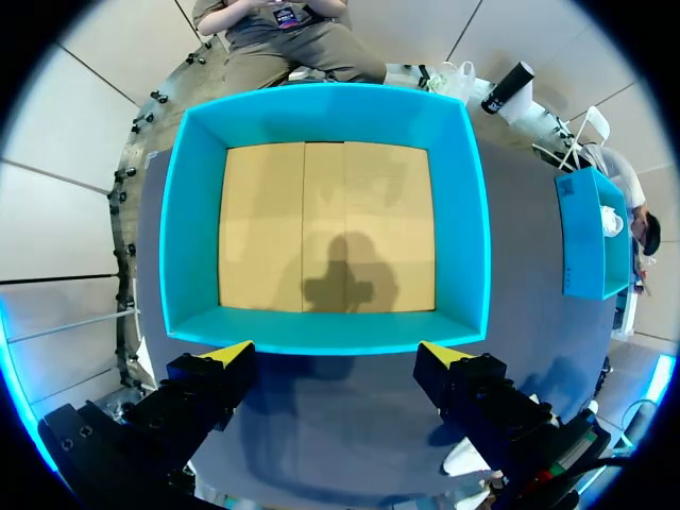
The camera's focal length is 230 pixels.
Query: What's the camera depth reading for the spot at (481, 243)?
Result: About 21.1 centimetres
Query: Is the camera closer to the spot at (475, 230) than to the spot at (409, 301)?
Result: Yes
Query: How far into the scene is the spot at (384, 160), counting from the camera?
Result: About 33.8 centimetres
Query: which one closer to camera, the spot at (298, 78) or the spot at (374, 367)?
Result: The spot at (374, 367)
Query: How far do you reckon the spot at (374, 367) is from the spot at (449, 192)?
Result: About 29.8 centimetres
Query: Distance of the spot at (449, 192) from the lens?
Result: About 28.0 centimetres
